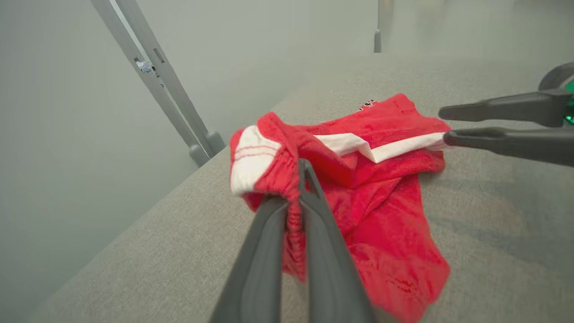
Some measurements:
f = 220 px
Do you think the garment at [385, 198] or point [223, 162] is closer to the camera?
the garment at [385, 198]

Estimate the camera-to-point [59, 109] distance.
41 centimeters

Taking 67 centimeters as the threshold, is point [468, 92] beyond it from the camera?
no

